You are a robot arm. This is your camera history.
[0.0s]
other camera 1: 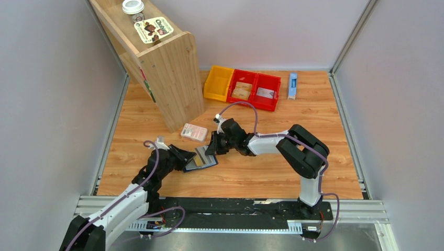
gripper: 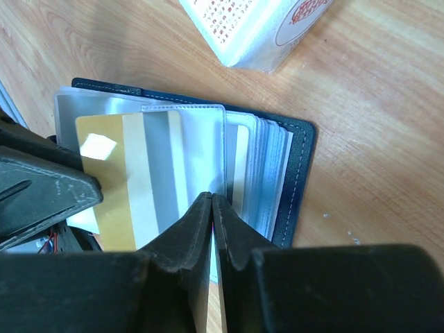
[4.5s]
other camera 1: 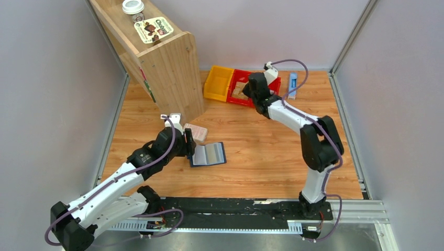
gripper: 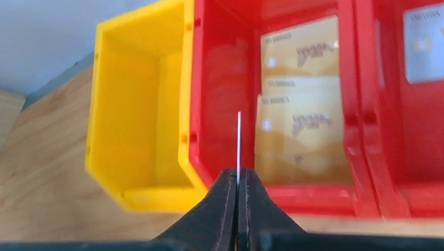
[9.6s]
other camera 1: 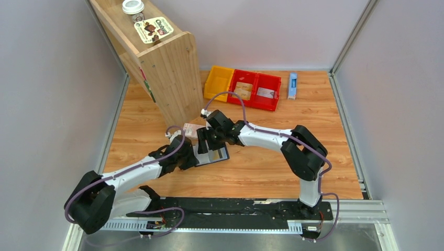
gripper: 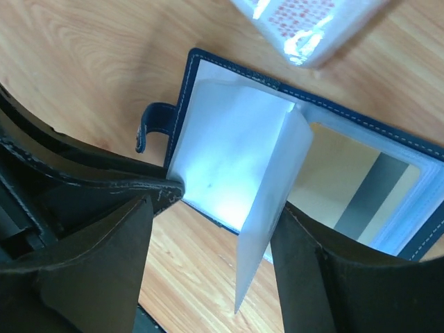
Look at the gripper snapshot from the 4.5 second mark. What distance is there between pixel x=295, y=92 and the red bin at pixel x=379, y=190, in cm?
12 cm
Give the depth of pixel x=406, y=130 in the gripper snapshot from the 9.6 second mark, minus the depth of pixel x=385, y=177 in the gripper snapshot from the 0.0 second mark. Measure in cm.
3 cm
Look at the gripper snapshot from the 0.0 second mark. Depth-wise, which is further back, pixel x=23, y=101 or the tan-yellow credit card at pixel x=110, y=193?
pixel x=23, y=101
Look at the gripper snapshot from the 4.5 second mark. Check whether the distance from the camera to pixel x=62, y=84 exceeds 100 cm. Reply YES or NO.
NO
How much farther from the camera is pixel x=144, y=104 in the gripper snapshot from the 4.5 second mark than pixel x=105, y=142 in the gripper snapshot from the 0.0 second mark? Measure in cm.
23 cm
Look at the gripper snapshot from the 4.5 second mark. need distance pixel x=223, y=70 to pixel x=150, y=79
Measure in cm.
12 cm
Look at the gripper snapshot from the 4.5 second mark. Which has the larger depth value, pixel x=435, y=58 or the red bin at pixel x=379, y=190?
pixel x=435, y=58
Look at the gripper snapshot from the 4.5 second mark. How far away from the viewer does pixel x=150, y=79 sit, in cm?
39 cm
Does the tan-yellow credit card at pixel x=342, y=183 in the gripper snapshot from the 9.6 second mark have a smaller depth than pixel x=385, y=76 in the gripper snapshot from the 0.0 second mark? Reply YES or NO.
NO
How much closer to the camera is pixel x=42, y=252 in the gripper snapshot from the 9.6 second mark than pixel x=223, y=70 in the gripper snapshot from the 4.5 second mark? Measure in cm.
21 cm
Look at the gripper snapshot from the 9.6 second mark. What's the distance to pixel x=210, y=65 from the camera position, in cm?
17 cm
